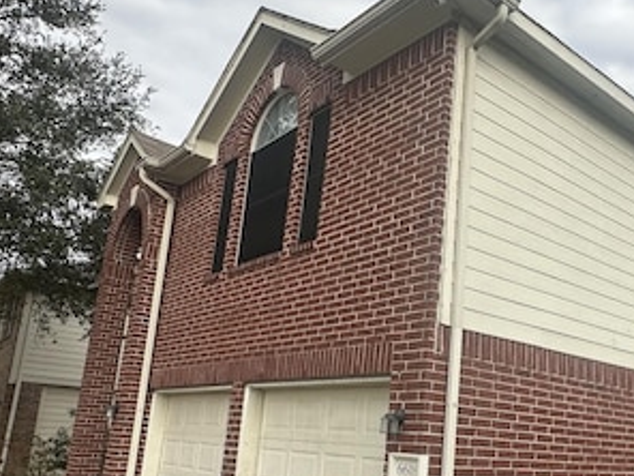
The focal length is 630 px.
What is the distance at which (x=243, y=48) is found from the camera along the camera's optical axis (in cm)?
891

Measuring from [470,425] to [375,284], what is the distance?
1.52 meters

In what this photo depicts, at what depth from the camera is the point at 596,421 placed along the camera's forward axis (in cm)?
581

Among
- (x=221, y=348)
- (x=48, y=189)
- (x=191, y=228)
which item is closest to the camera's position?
(x=221, y=348)

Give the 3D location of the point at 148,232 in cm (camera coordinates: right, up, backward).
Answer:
(-252, 3, -1089)

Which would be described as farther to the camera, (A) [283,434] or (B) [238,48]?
(B) [238,48]

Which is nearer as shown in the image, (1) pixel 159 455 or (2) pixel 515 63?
(2) pixel 515 63

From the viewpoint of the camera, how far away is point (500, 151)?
5768mm

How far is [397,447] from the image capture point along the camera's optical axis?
4.88 metres

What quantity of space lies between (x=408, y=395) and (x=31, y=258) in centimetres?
1053

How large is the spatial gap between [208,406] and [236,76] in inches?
172

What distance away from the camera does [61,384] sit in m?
20.0

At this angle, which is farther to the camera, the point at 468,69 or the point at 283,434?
the point at 283,434

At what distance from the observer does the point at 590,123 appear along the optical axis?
6720 mm

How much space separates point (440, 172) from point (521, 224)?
1054 millimetres

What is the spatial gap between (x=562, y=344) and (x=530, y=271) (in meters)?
0.82

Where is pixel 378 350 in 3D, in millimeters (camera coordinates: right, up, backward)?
(539, -969, -5376)

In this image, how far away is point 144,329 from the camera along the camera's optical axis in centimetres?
1013

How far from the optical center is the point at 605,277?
6.39 meters

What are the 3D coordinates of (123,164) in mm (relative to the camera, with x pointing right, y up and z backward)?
(-3222, 1228, -12287)

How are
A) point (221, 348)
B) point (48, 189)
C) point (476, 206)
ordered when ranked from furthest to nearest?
point (48, 189)
point (221, 348)
point (476, 206)

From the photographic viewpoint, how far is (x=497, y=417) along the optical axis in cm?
508

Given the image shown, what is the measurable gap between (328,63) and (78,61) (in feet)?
28.0
